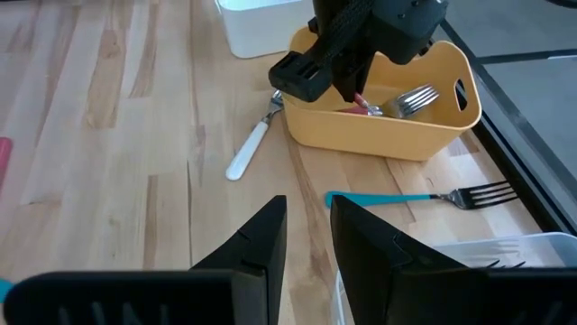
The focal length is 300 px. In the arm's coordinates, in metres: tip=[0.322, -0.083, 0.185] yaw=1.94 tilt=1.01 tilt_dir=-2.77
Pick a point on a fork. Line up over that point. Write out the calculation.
Fork: at (481, 197)
Spot straight below the gripper: (297, 310)
Gap right in the image ≈ 0.203 m
Gap up in the image ≈ 0.111 m
Image right, in the arm's axes = (cos(yaw), sin(yaw)) = (cos(1.94), sin(1.94)) = (-0.361, 0.933)
Image up, in the arm's axes = (-sin(yaw), cos(yaw)) = (-0.933, -0.361)
Move = gap right * image right + gap up * image up = 0.203 * (-0.361, 0.933) + 0.111 * (-0.933, -0.361) = (-0.177, 0.149) m
New position = tip + move = (0.322, -0.083) + (-0.177, 0.149) = (0.145, 0.066) m
Length of the move = sqrt((-0.177)^2 + 0.149^2) = 0.231 m
Already lined up (within 0.02 m)? 0.231 >= 0.02, so no
